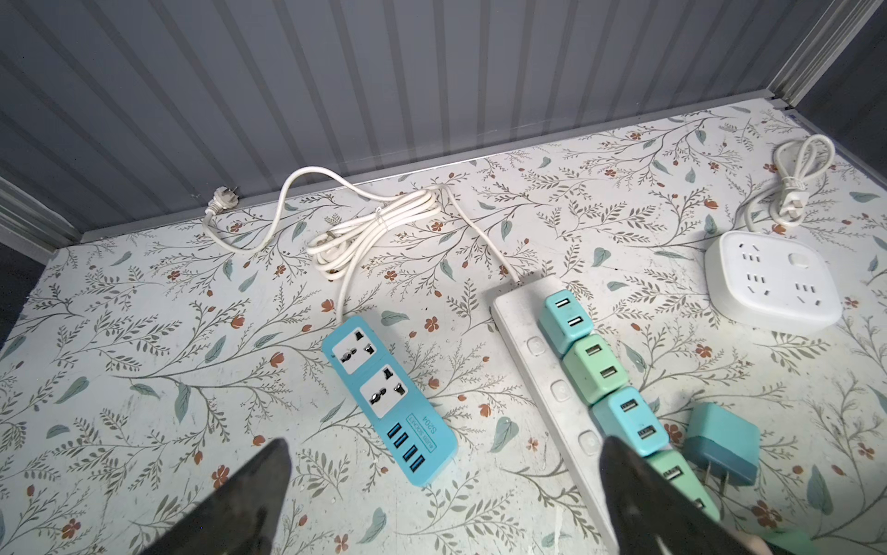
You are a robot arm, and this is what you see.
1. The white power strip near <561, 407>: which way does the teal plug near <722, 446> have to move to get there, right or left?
left
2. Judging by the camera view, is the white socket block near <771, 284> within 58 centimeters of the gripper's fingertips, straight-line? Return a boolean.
true
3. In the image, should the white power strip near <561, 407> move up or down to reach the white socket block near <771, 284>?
up
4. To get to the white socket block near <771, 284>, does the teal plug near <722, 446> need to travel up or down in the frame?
up
